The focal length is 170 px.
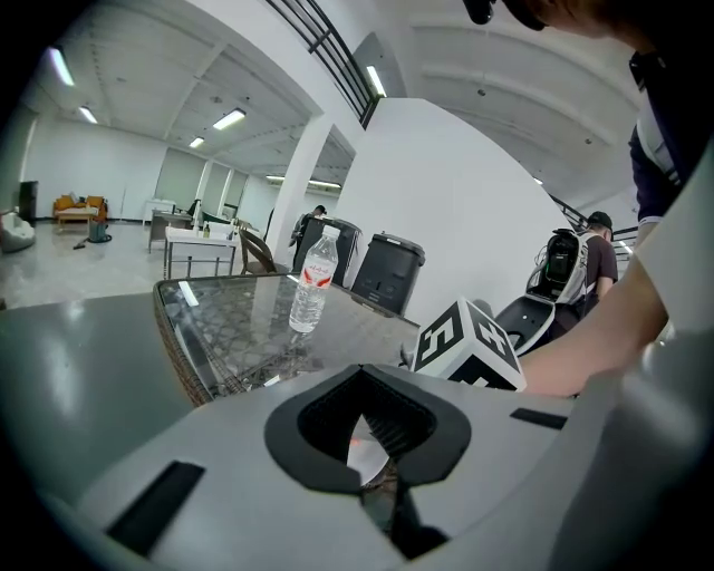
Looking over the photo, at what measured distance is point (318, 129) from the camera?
5.488 feet

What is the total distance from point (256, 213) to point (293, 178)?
4.012m

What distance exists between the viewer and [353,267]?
7.418 ft

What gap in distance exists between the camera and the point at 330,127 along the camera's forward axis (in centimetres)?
178.2

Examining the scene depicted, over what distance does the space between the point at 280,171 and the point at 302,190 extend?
126.90 inches

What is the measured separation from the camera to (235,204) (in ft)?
14.706

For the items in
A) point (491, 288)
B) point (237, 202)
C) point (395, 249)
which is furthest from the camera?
point (237, 202)

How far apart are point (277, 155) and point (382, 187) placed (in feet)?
9.287

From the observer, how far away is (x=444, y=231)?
2.163 meters

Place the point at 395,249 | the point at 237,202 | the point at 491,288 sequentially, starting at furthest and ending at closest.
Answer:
the point at 237,202 > the point at 491,288 > the point at 395,249

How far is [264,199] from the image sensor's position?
462.1 cm

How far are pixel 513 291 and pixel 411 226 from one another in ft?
5.830

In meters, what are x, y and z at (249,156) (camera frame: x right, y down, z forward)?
(-2.785, -3.255, 3.293)

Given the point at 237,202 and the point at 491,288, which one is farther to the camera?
the point at 237,202

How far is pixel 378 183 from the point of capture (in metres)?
2.394

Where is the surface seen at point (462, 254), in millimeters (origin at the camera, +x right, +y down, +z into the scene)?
(1451, -393, 2114)

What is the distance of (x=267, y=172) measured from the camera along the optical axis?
167.93 inches

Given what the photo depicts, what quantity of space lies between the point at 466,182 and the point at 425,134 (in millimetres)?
1037

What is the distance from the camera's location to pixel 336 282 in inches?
81.75

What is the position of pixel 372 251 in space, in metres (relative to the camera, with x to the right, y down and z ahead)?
(0.147, -0.329, 1.727)

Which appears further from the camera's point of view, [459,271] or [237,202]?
[237,202]

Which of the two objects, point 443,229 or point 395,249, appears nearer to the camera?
point 395,249

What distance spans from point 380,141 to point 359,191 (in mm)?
971
